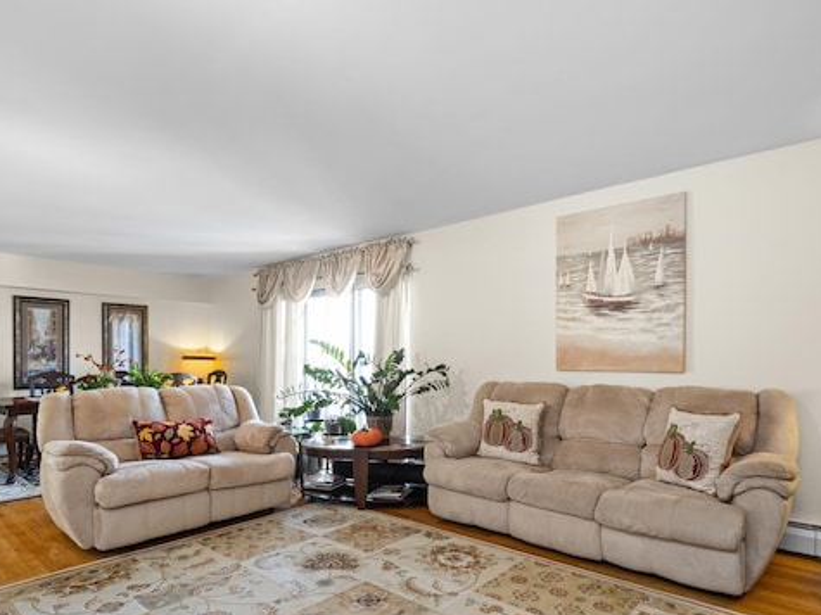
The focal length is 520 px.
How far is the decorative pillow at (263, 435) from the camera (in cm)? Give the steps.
Edges: (236, 429), (284, 435)
Real size ≈ 38.2 cm
Size in pixels = sqrt((284 - 236)^2 + (435 - 429)^2) = 48 px
Depth = focal length * real size / size in pixels = 520 * 38.2 / 48 = 413.8 cm
